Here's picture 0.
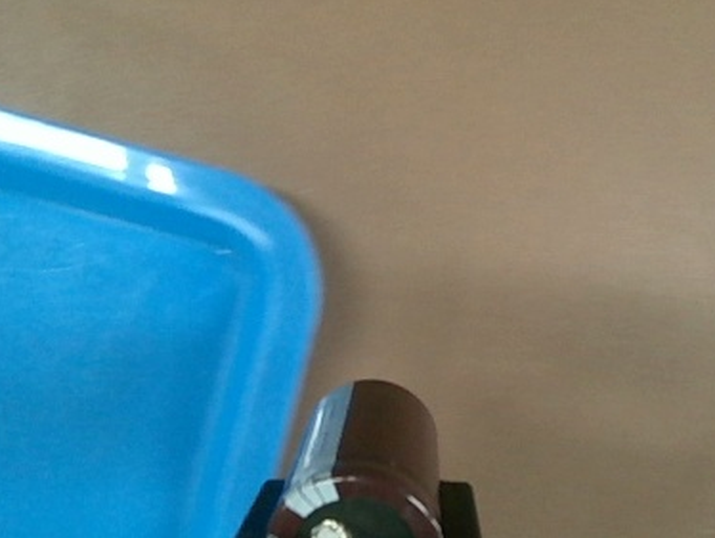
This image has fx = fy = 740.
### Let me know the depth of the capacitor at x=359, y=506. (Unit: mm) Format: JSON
{"value_mm": 122}

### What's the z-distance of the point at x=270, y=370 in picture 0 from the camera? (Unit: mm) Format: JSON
{"value_mm": 225}

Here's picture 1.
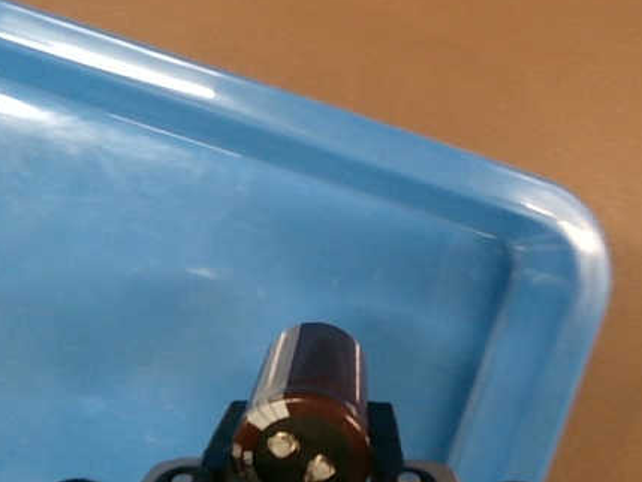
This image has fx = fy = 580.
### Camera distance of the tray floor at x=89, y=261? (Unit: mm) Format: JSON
{"value_mm": 220}

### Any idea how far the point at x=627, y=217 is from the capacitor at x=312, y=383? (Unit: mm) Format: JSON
{"value_mm": 166}

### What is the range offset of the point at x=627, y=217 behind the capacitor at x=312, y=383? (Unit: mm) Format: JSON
{"value_mm": 100}

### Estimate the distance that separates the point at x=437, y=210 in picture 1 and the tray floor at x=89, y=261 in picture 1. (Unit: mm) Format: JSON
{"value_mm": 132}

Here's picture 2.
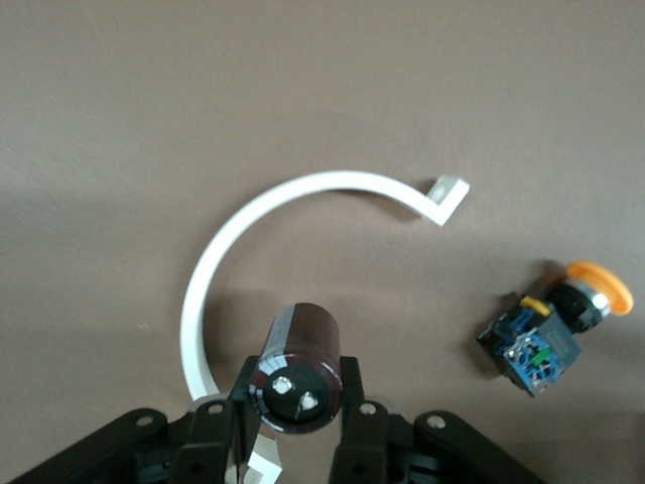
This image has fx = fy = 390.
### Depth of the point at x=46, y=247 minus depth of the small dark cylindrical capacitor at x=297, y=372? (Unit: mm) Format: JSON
{"value_mm": 62}

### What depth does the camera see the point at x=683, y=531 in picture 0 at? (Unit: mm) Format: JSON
{"value_mm": 268}

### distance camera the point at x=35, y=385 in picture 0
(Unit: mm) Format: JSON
{"value_mm": 250}

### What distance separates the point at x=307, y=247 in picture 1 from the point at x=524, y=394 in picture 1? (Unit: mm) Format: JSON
{"value_mm": 97}

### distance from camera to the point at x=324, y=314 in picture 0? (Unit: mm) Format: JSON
{"value_mm": 256}

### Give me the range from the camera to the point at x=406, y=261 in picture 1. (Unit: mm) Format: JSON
{"value_mm": 225}

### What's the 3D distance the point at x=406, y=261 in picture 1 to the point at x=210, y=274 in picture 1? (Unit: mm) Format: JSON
{"value_mm": 75}

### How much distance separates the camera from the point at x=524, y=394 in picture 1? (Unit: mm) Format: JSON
{"value_mm": 208}

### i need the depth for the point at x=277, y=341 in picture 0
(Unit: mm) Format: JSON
{"value_mm": 224}

